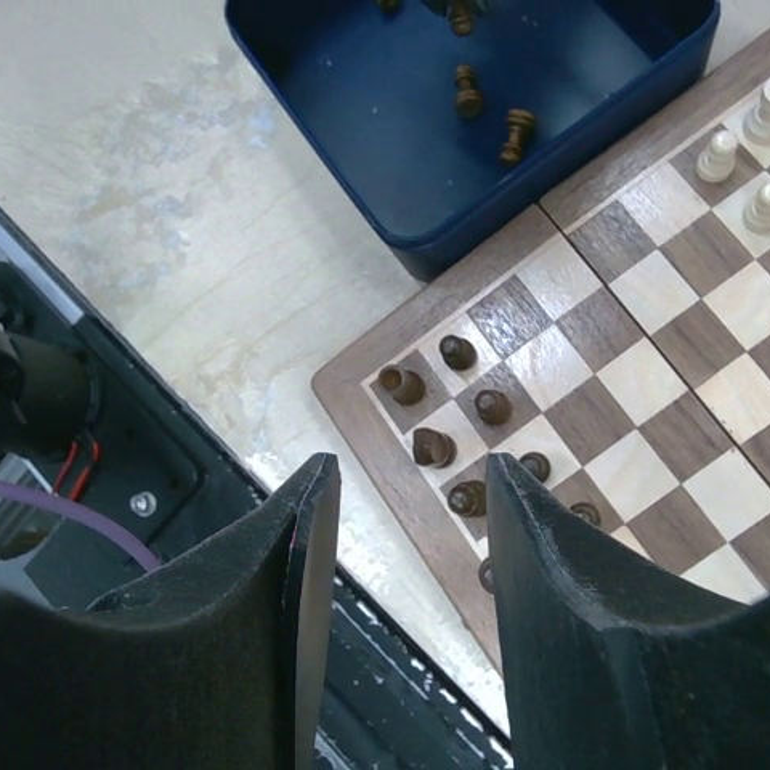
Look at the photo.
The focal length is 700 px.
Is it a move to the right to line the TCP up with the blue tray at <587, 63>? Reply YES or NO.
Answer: YES
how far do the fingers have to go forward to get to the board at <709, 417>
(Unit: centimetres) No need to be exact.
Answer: approx. 10 cm
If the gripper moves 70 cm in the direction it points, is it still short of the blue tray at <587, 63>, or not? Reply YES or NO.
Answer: NO
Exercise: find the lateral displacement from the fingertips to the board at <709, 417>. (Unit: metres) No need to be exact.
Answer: 0.13 m to the right
